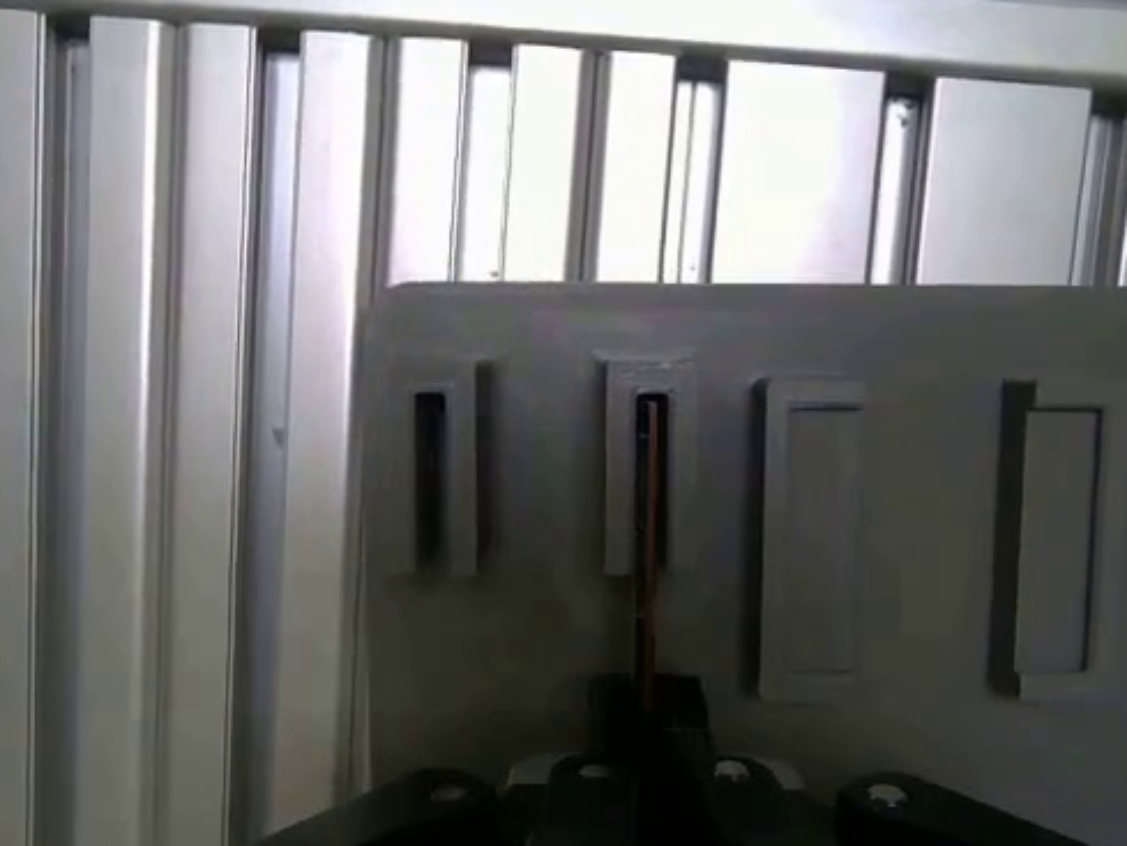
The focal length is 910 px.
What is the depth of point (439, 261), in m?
0.17
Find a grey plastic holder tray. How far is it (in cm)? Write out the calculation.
Location: (946, 568)
Edges: (833, 785), (838, 289)
Size in the image = √((838 - 833)² + (785 - 289)²) = 496 px
Real size ≈ 9.3 cm
Distance from the camera = focal length × real size / size in the image = 910 × 9.3 / 496 = 17.1 cm
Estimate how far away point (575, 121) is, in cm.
17.0
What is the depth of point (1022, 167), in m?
0.17
